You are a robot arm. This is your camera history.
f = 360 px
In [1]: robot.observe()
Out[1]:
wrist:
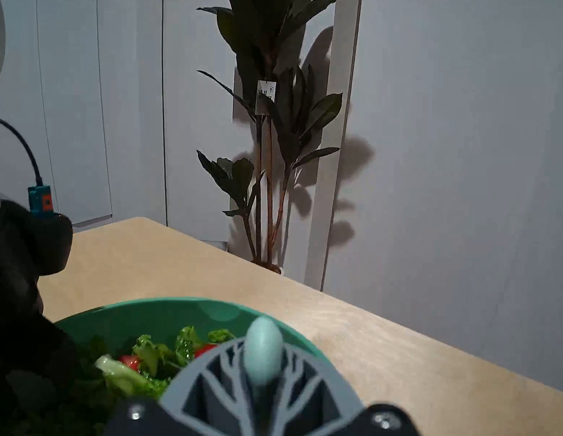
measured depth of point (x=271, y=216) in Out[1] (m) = 1.56
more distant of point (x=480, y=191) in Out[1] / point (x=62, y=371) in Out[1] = point (x=480, y=191) in Out[1]
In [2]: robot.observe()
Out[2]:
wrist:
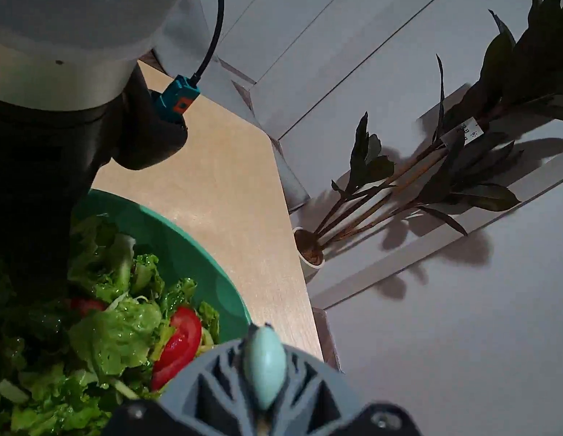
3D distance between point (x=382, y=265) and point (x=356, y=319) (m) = 0.33
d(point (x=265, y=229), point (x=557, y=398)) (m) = 1.22
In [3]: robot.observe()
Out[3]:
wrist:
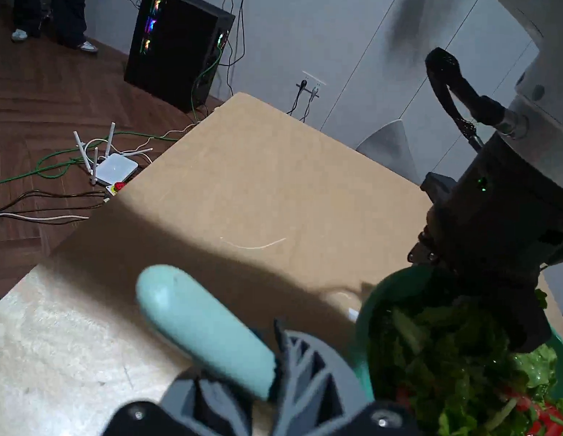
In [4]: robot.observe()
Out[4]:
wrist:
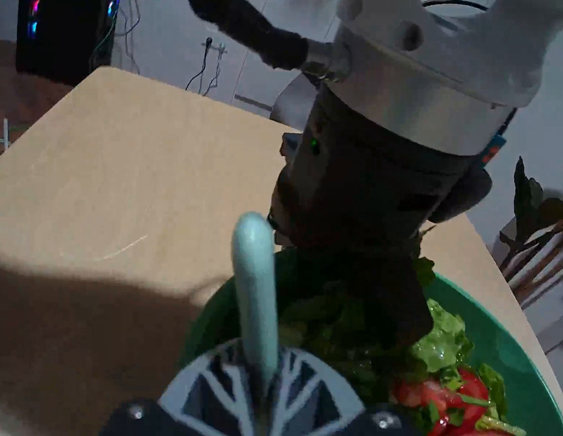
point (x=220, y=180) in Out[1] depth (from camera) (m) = 1.45
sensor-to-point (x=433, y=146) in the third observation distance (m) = 2.42
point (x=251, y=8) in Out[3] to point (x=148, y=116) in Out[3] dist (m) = 0.95
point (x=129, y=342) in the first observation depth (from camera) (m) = 0.27
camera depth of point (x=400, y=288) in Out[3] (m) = 0.23
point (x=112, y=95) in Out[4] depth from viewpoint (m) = 0.42
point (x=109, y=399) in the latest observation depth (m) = 0.18
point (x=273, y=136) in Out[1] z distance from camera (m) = 1.51
